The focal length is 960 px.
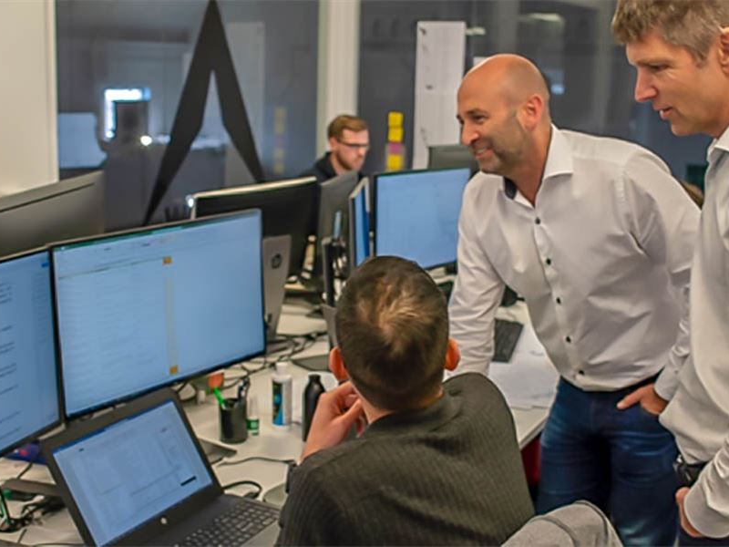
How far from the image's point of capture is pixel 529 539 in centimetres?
109

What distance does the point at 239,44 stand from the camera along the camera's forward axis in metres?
4.96

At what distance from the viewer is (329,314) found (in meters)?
2.41

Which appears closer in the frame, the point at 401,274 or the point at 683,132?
the point at 401,274

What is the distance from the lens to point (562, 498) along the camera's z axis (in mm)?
2370

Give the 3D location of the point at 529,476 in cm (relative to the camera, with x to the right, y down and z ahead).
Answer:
(53, 65, 305)

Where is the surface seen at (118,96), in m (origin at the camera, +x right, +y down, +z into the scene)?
(-1.12, -0.80, 4.31)

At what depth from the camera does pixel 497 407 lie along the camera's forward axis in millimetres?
1480

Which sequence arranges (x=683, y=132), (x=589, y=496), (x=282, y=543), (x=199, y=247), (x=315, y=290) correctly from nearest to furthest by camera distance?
(x=282, y=543) < (x=683, y=132) < (x=199, y=247) < (x=589, y=496) < (x=315, y=290)

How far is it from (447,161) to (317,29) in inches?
76.6

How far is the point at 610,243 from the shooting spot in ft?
7.07

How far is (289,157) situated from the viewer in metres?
5.35

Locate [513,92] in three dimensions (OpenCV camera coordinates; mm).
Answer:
(346, -420, 2220)

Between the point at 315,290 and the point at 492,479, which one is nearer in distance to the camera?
the point at 492,479

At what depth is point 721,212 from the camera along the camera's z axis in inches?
61.1

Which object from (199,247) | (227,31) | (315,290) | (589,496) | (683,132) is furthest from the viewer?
(227,31)

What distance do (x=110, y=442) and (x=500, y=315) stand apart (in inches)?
78.4

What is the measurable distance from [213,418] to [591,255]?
3.17 ft

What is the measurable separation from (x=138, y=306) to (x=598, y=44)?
3.60 m

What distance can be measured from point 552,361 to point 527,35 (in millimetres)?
3041

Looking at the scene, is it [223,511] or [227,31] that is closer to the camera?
[223,511]

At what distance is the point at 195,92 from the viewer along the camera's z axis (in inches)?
187

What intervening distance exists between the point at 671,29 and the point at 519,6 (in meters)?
3.63
